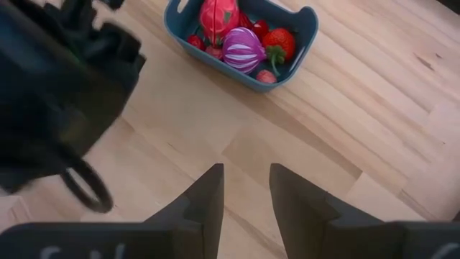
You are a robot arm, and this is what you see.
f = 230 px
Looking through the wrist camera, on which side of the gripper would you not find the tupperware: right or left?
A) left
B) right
A
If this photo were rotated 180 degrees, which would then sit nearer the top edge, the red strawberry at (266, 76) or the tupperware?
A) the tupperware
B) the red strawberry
B
